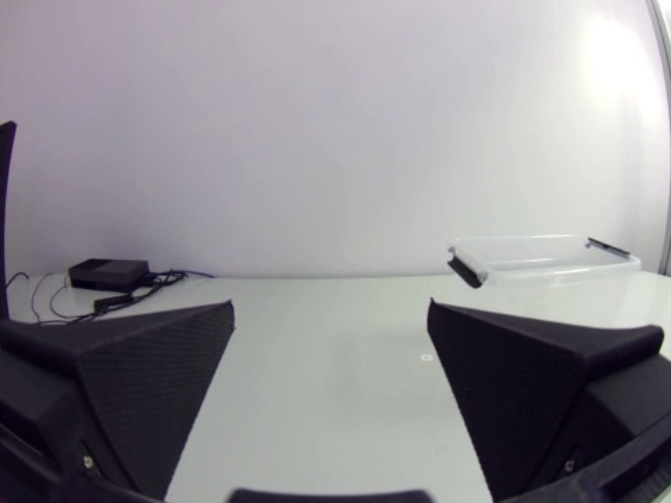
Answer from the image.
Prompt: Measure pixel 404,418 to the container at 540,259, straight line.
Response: about 34.8 cm

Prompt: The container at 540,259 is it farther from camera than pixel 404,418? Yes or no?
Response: yes

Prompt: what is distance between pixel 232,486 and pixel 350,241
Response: about 64.0 cm

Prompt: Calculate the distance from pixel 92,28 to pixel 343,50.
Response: about 83.3 cm

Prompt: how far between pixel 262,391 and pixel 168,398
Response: about 37.2 cm

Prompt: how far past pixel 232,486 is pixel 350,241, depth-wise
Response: about 56.8 cm

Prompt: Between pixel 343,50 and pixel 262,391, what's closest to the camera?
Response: pixel 262,391

